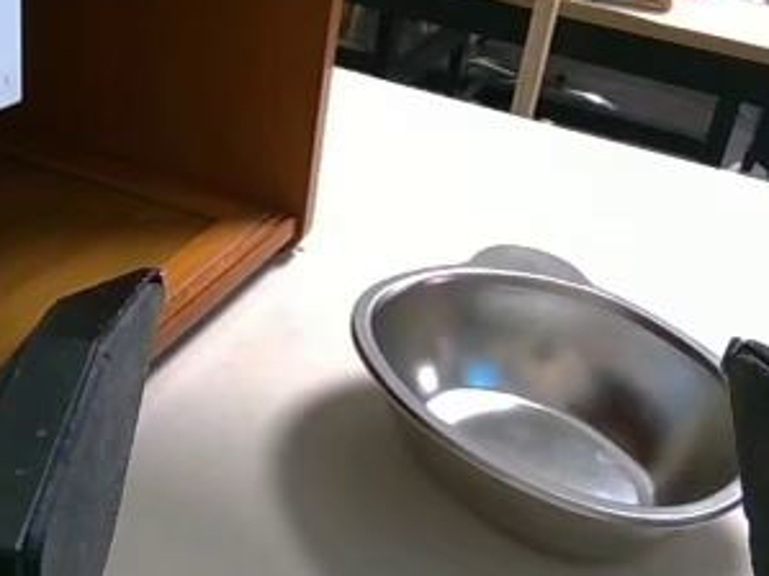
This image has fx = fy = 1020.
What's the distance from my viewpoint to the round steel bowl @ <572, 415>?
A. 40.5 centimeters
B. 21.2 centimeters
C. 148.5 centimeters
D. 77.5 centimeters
A
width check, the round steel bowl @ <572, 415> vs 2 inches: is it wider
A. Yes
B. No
A
